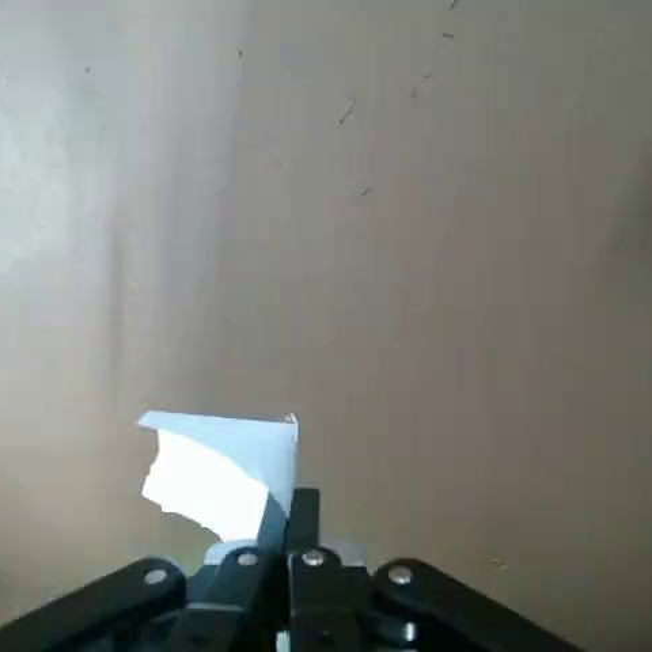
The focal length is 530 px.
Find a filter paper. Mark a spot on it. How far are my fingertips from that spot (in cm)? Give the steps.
Where the fingertips would meet: at (296, 512), depth: about 15.6 cm
Filter paper: at (208, 476), depth: about 16.2 cm
Ahead = object depth - fingertip depth = 16.2 - 15.6 = 0.6 cm
Right of the fingertips: about -2.7 cm
Down from the fingertips: about -0.9 cm
Distance = sqrt(ahead^2 + right^2 + down^2) = sqrt(0.6^2 + (-2.7)^2 + (-0.9)^2) = 2.9 cm
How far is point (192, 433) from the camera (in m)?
0.16
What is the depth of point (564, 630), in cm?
58.6
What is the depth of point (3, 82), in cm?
39.2
